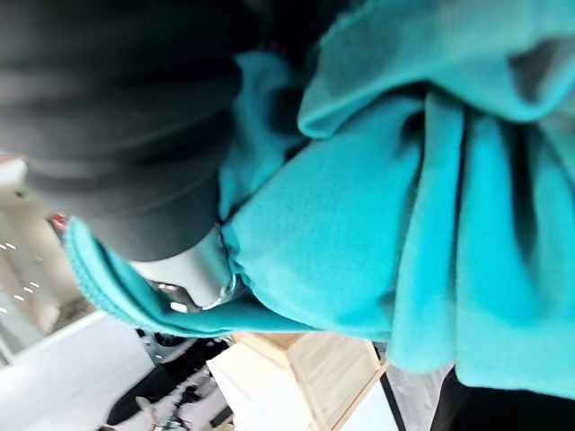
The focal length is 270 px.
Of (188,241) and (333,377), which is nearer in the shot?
(188,241)

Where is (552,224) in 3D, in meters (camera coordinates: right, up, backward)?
(0.065, 0.000, -0.064)

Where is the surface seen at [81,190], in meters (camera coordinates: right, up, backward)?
(-0.051, 0.009, -0.069)

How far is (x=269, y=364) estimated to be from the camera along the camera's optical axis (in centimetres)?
89.1

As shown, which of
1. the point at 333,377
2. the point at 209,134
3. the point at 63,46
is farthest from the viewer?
the point at 333,377

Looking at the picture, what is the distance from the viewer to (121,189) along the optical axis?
0.069 m

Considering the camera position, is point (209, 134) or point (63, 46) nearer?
point (63, 46)

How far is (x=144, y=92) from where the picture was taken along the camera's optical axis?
2.25 inches

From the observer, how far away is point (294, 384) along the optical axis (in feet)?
2.799

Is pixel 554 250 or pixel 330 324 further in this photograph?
pixel 330 324

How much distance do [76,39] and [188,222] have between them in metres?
0.052

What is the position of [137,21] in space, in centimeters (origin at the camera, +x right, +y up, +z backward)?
(-2.6, 3.7, -4.9)

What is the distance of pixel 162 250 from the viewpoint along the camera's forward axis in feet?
0.301

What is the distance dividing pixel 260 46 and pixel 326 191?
0.052 metres

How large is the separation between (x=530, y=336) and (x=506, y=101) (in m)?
0.059

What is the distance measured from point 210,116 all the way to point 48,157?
0.125 feet

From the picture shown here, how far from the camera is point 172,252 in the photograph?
9.2 cm

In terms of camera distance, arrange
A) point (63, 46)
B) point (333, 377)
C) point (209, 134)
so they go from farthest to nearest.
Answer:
point (333, 377), point (209, 134), point (63, 46)

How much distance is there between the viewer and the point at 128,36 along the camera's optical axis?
4.9 cm

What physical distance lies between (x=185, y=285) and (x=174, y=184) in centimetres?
4.8

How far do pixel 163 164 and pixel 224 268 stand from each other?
0.050 m

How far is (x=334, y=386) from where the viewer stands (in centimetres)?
93.5

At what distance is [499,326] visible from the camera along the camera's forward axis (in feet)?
0.231
